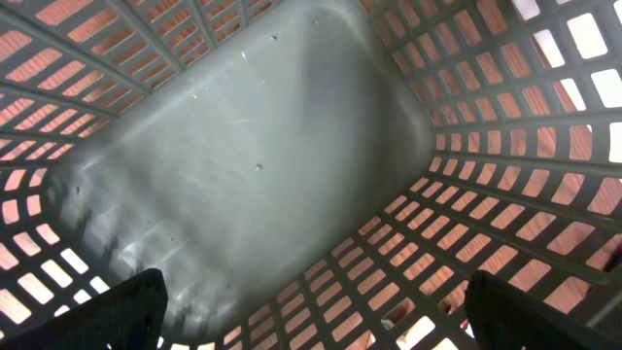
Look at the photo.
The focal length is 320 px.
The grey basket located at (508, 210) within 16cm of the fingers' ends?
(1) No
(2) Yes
1
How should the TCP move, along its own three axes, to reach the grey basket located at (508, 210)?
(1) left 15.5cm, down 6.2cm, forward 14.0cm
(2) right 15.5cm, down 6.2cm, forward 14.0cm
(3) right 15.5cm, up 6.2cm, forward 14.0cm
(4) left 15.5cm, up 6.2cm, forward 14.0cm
2
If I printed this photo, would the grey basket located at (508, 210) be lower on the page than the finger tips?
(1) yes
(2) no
2
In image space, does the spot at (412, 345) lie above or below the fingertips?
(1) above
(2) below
2
